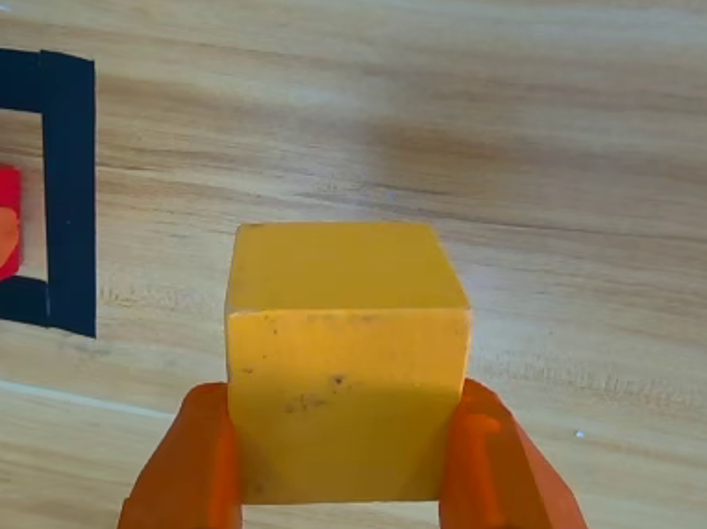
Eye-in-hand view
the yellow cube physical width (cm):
4
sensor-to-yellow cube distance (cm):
12
